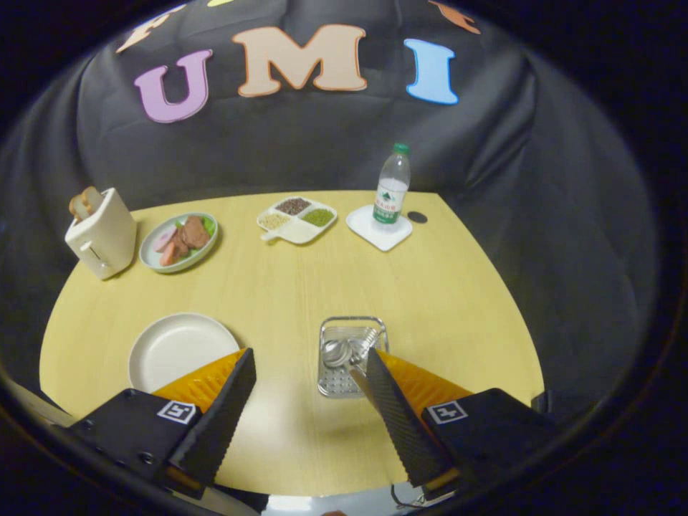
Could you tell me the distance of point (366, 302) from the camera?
1.321ft

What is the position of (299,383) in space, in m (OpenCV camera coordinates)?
(-0.059, 0.205, 0.287)

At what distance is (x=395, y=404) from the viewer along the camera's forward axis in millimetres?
84

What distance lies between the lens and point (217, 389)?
0.080 metres

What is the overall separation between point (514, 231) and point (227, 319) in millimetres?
859

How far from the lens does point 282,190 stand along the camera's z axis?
0.714 m

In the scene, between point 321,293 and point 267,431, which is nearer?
point 267,431

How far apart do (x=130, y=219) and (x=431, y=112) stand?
37.19 inches

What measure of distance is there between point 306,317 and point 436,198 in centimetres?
57.2

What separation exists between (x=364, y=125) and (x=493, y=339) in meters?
0.668

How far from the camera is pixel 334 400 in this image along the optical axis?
272mm

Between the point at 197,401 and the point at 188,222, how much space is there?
557 millimetres

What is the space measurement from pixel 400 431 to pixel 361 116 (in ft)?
2.335

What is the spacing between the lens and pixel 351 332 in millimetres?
330

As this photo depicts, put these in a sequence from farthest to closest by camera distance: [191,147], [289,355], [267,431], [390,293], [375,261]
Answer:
[191,147] → [375,261] → [390,293] → [289,355] → [267,431]

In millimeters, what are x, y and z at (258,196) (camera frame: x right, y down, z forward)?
(-252, -214, 651)

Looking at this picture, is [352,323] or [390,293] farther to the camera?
[390,293]

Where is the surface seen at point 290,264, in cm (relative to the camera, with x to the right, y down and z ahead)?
(-10.5, 1.5, 45.5)

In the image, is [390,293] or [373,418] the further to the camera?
[390,293]

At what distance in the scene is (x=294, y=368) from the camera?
0.304 meters

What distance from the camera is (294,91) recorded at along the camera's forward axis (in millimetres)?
465

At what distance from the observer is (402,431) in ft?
0.223

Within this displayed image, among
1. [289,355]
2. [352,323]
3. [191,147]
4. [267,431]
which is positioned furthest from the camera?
[191,147]
